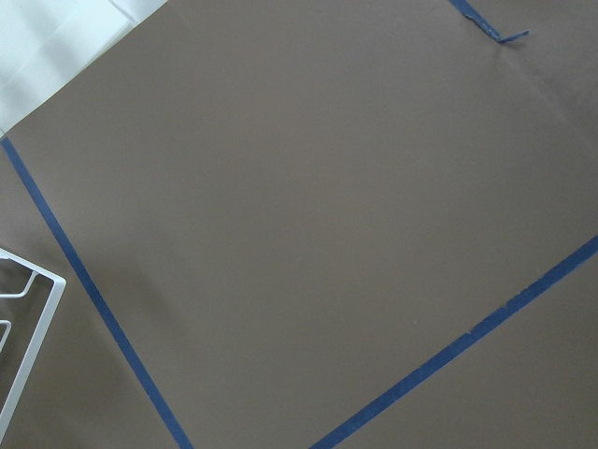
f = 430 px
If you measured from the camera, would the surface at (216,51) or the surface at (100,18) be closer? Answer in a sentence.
The surface at (216,51) is closer.
